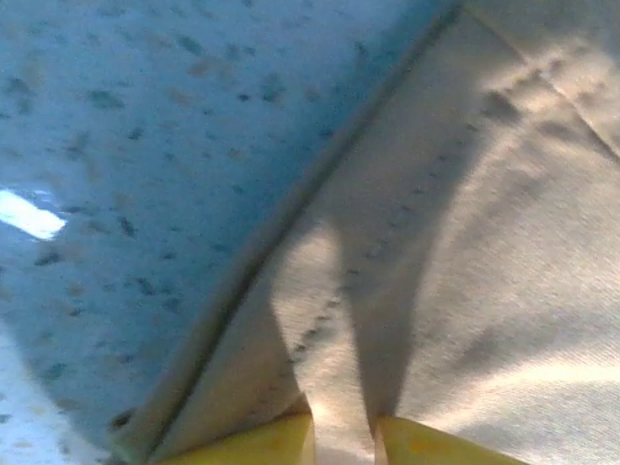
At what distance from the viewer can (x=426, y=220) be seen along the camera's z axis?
0.081m

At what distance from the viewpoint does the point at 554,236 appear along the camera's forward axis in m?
0.087

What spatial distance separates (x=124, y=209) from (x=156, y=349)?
0.078 feet

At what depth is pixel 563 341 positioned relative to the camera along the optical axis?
0.096m

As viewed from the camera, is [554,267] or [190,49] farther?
[554,267]

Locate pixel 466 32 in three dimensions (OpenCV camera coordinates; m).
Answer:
(0.021, -0.027, 0.071)

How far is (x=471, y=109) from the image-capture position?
0.077 meters

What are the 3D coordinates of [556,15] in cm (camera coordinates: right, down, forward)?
(3.5, -3.0, 7.2)

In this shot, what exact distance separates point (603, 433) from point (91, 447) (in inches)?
4.21

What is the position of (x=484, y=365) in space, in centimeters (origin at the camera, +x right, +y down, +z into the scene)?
(3.3, 2.5, 9.6)

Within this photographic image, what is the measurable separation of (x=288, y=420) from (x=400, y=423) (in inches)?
0.72

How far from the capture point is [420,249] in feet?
0.274

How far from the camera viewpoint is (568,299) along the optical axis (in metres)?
0.092

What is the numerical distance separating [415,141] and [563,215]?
3.1 centimetres

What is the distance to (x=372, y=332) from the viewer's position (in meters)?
0.088

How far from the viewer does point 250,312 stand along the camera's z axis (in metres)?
0.082

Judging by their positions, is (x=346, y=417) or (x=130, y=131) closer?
(x=130, y=131)

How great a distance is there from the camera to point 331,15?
68 mm

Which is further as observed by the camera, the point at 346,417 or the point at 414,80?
the point at 346,417

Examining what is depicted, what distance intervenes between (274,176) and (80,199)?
2.7 cm

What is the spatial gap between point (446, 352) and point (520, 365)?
0.056 feet
